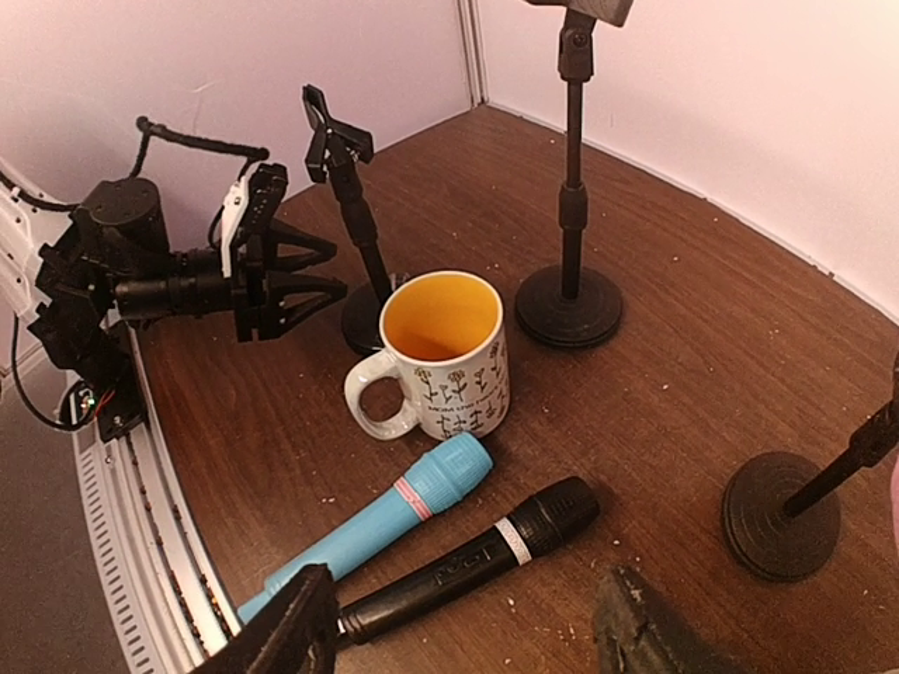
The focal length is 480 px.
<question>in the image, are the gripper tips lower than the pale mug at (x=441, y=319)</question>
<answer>Yes</answer>
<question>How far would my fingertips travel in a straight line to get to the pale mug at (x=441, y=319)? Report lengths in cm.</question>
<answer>30 cm</answer>
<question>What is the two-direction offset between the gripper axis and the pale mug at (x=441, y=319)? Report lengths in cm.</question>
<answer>1 cm to the left; 6 cm down</answer>
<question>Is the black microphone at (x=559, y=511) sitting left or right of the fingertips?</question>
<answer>Right</answer>
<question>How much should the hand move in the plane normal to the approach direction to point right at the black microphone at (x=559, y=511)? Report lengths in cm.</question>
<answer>7 cm to the right; 15 cm down</answer>
